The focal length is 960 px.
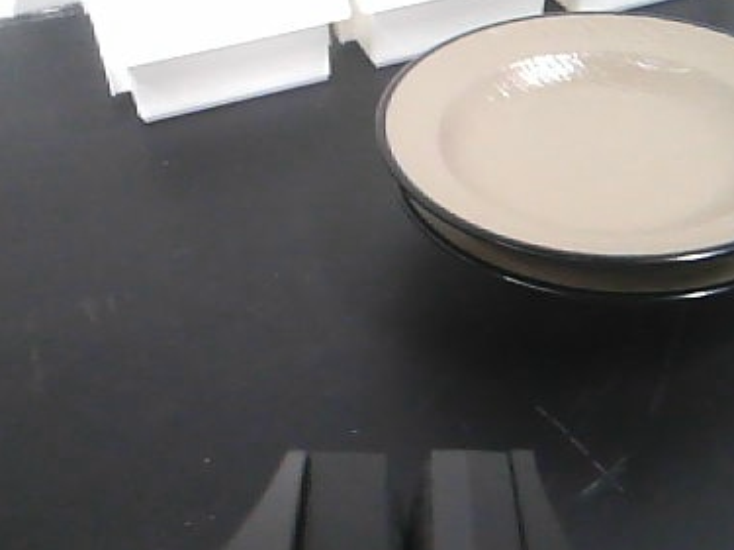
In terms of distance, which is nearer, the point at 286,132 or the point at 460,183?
the point at 460,183

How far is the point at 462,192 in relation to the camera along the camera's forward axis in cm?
44.8

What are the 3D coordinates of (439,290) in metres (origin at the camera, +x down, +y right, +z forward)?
(0.008, 0.037, 0.489)

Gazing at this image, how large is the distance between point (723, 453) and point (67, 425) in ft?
0.94

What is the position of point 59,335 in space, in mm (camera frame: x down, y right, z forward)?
(30, -151, 487)

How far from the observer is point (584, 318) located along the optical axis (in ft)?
1.53

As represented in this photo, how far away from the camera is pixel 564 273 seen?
1.343ft

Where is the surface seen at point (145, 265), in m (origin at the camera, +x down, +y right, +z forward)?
(-0.005, -0.118, 0.524)

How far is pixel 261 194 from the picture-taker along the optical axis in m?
0.57

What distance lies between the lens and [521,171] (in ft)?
1.58

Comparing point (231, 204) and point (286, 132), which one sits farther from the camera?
point (286, 132)

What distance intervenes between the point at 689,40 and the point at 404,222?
0.613ft

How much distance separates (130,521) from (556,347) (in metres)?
0.20

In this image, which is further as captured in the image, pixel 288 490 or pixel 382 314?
pixel 382 314

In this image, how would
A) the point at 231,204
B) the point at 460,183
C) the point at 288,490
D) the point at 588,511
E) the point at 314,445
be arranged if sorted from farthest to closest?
the point at 231,204 > the point at 460,183 > the point at 314,445 > the point at 588,511 > the point at 288,490

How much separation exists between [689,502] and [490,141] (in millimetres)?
207

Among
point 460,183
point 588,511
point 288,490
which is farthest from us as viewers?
point 460,183

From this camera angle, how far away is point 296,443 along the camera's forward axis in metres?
0.42

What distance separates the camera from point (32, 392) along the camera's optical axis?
46.0cm

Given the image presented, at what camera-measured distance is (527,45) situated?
539 mm

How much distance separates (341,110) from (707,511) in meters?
0.35

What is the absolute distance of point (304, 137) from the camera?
0.61 m

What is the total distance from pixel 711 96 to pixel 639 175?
71 mm
